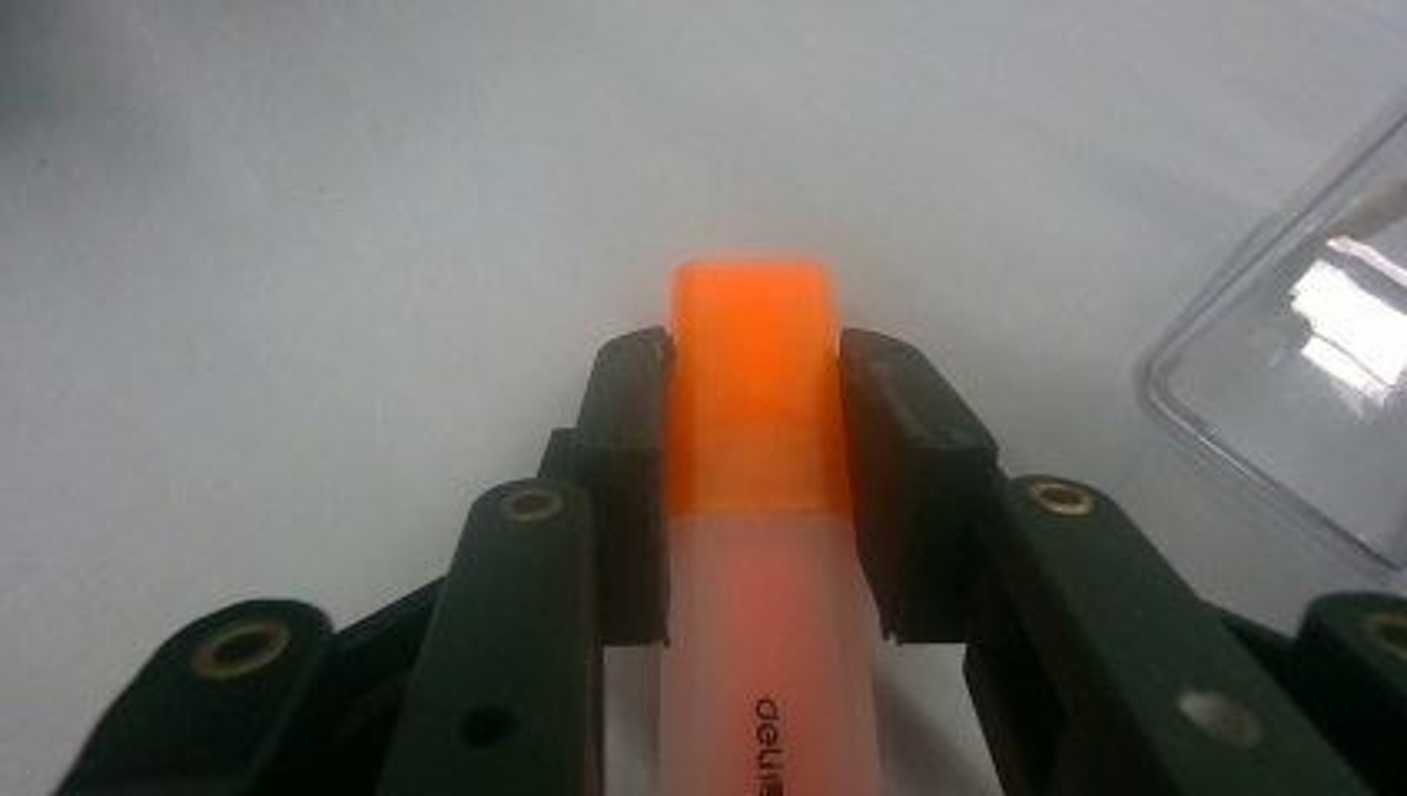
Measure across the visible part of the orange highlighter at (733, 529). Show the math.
Real span ≈ 2.1 cm
Edge pixels: (668, 529), (854, 529)
Span in the image = 854 − 668 = 186 px
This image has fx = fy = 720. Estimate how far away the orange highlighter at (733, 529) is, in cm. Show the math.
Distance from the camera = focal length × real span ÷ span in the image = 720 × 2.1 ÷ 186 = 8.1 cm
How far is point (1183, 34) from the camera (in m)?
0.158
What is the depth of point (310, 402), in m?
0.112
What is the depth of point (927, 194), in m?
0.135
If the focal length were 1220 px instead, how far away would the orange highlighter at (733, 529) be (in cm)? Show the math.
Distance from the camera = focal length × real span ÷ span in the image = 1220 × 2.1 ÷ 186 = 13.8 cm
